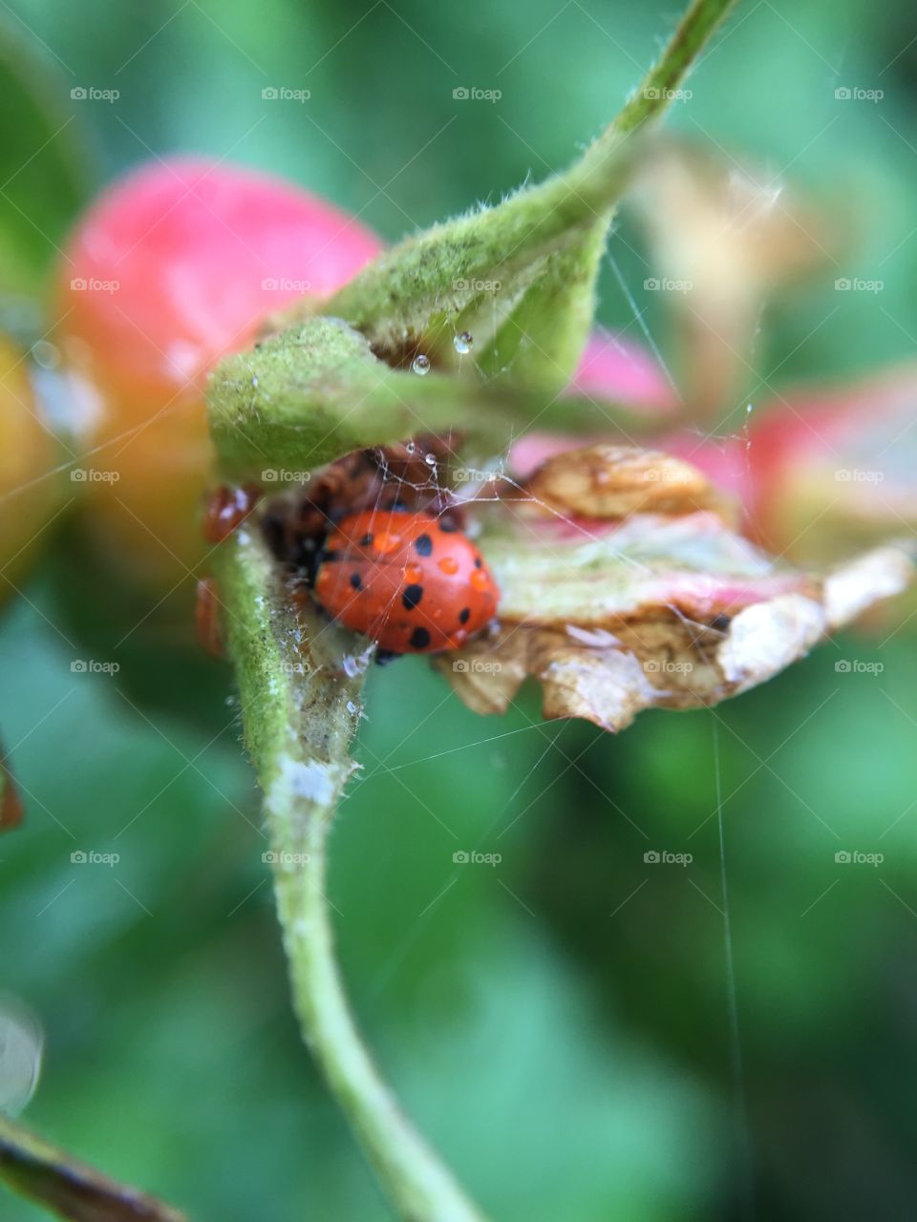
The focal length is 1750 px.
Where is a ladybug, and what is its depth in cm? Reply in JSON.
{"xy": [404, 580], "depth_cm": 6.1}
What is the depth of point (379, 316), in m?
0.056
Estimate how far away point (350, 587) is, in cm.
6.0
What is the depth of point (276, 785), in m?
0.052
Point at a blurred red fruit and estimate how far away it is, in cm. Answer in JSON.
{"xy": [176, 327], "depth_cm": 6.6}
